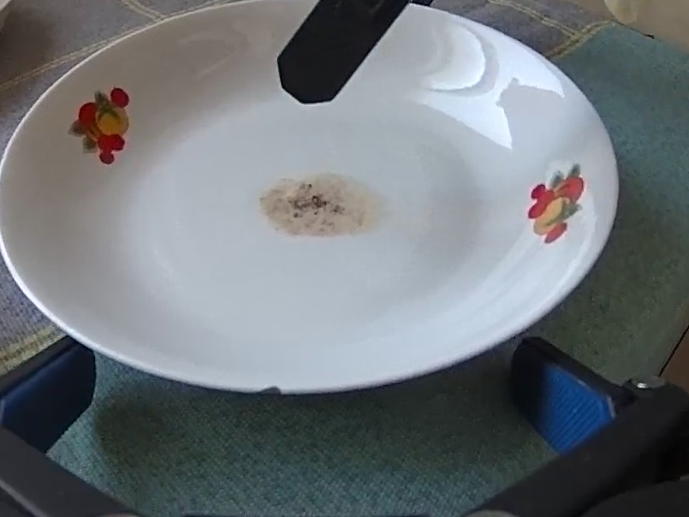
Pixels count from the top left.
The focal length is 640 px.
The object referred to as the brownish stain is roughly 4 centimeters long.
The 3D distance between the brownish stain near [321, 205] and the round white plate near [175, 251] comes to 5 centimeters.
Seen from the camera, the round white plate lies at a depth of 18 centimeters.
